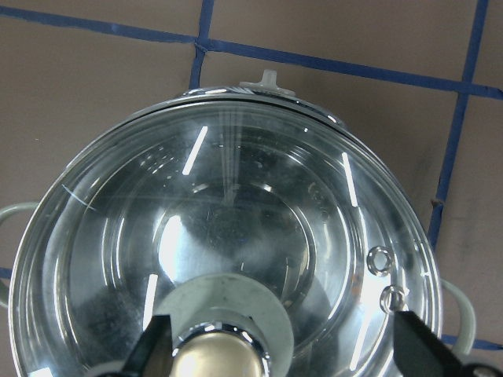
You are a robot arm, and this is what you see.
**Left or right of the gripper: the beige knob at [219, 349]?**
left

